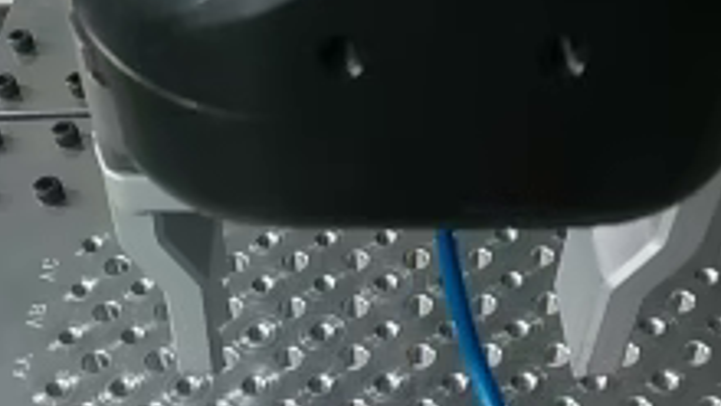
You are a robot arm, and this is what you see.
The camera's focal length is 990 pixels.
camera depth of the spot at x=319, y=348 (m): 0.30
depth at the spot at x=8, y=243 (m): 0.34
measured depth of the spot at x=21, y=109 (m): 0.39
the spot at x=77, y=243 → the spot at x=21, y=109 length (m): 0.08
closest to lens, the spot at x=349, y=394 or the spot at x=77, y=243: spot at x=349, y=394
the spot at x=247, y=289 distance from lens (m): 0.32
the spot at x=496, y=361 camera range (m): 0.30
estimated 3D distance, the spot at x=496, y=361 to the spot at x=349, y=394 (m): 0.05
